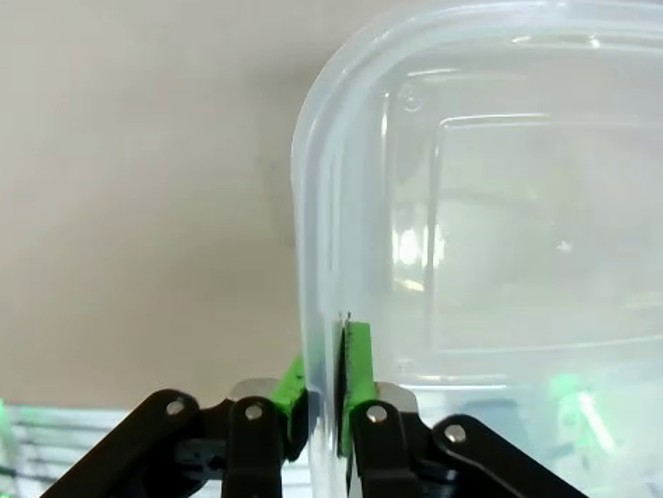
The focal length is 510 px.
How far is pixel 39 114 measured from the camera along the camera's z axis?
0.228m

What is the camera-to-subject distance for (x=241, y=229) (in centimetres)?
27.1

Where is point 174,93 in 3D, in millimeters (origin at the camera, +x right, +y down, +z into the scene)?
(-79, -79, 241)

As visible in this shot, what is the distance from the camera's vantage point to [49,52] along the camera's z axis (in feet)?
0.719

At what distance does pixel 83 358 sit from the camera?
0.898ft

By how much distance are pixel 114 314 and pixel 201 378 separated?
0.065 meters

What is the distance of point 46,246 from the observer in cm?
25.0

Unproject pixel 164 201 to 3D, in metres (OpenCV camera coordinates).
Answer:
(-0.088, -0.025, 0.257)

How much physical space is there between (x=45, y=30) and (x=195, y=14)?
3.15 inches

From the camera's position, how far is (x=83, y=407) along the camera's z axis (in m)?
0.284

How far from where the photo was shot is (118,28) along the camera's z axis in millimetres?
224

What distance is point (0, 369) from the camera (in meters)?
0.265

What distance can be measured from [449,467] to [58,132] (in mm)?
239

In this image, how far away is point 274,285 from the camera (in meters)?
0.284

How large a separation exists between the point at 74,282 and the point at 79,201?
4.7 cm

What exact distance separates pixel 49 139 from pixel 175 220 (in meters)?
0.082

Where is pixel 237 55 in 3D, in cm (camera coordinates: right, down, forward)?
(-4.7, -9.8, 24.2)

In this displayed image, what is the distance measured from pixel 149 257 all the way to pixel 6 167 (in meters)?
0.095
